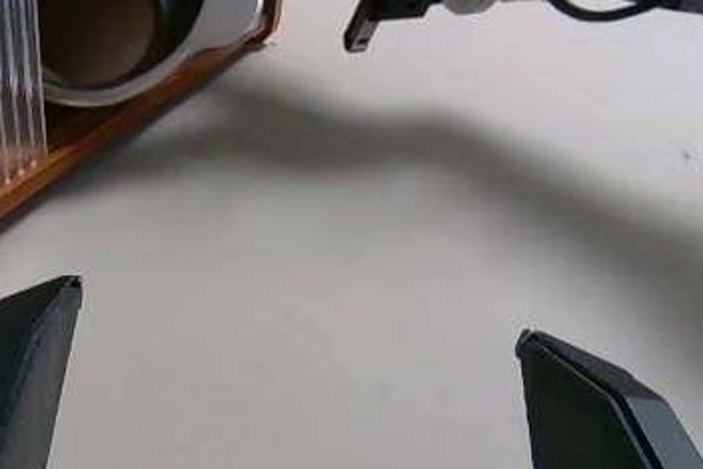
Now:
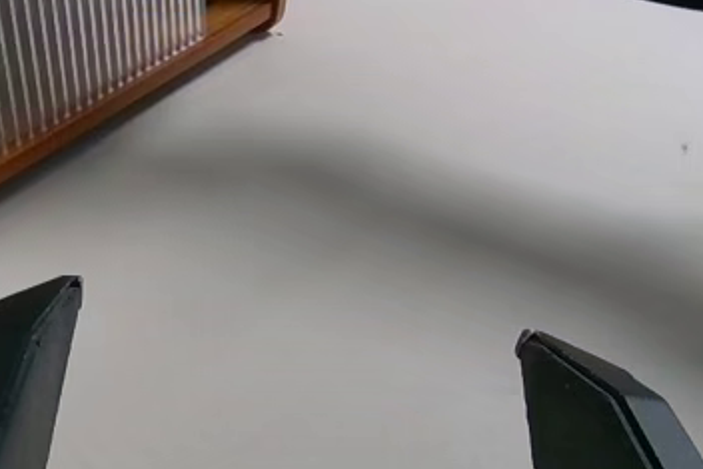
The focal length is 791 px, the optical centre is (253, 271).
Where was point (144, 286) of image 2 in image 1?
[164, 322]
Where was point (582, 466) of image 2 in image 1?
on the gripper
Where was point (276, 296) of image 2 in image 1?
[304, 328]
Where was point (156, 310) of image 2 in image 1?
[180, 348]
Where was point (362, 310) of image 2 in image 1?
[394, 340]
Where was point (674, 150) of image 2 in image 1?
[683, 157]
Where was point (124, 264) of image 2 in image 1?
[141, 299]
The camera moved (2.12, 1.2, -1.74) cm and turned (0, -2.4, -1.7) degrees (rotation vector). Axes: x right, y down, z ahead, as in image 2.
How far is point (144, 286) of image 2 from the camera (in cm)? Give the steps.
In image 1: (164, 322)
Lens distortion: small
Without the rotation = (164, 322) rotated by (0, 2.4, 1.7) degrees = (196, 320)
Parallax in x = 196 - 144 = 52 px
Pixels from centre = 196 - 253 = -57 px
Depth = (focal length × move right - pixels from centre × move ahead) / parallax = (791 × 2.12 - (-57) × (-1.74)) / 52 = (1676.92 - 99.18) / 52 = 1577.74 / 52 = 30.3 cm
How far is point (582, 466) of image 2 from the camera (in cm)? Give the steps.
In image 1: it moves with the camera, so can't triangulate
Estimated depth ≈ 9.1 cm
